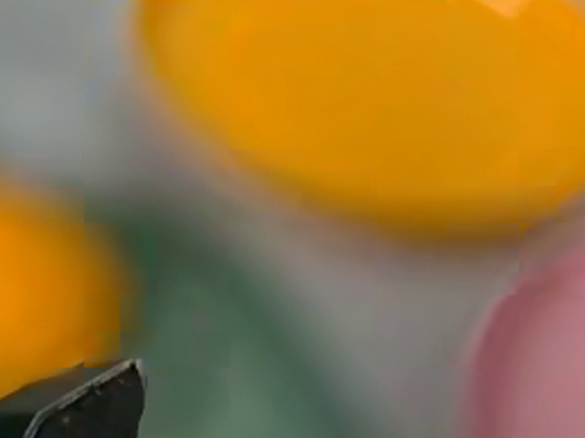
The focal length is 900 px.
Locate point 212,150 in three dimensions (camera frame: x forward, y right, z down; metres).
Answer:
(0.317, -0.027, -0.023)

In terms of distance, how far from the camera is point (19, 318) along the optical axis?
20.6cm

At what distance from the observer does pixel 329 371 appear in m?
0.251

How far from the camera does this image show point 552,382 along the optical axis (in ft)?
0.809

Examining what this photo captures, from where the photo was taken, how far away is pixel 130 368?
101 millimetres

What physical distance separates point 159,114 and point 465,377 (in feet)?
0.501

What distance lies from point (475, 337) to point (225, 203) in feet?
0.303

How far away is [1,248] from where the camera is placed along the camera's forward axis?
213 mm

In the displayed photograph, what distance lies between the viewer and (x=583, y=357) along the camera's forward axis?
0.836 feet

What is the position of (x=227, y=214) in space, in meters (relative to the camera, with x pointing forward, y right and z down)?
(0.294, -0.020, -0.001)

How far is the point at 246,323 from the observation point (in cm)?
26.1

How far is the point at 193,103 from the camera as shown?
0.326 metres

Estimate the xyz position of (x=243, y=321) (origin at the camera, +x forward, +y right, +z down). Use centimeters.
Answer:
(26.2, -1.4, 3.0)

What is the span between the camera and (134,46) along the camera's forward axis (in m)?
0.340
